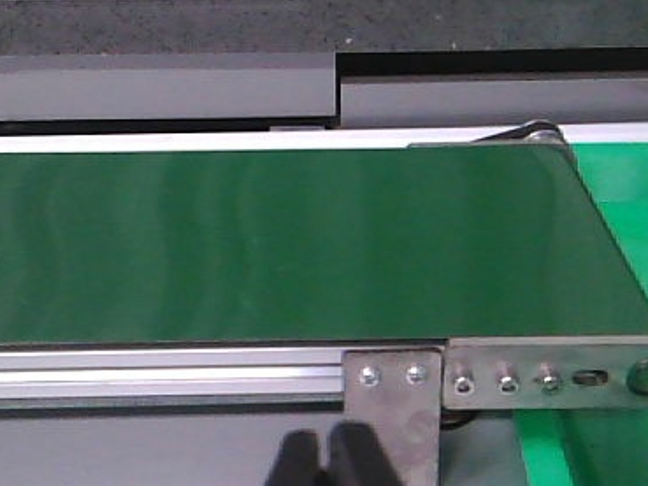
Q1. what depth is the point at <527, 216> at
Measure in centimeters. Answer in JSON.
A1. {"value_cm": 35.6}

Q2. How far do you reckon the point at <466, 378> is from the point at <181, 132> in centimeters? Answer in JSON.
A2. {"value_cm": 37.8}

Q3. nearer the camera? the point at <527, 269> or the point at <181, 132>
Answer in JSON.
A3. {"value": "point at <527, 269>"}

